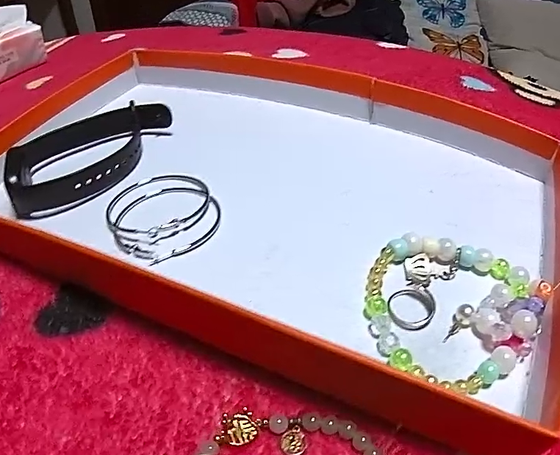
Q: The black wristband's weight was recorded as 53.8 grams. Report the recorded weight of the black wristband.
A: 53.8 grams
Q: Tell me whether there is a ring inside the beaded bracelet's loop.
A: Yes, a silver-coloured ring lies within the loop of the beaded bracelet.
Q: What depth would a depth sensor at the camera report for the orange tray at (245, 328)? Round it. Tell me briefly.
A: Depth: 13 cm.
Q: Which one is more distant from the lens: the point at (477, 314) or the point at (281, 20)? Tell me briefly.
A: The point at (281, 20) sits farther back.
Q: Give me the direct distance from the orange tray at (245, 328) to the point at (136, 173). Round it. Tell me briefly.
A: Close to 14 cm.
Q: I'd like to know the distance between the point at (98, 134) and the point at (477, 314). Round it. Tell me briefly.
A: They're about 23 cm apart.
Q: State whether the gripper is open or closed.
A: Can't tell; no gripper is visible.
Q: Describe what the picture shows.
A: A shallow orange-rimmed box on a red patterned cloth holds a black wristband, two silver hoops, a ring and a colourful beaded bracelet, with another beaded bracelet lying in front of it.
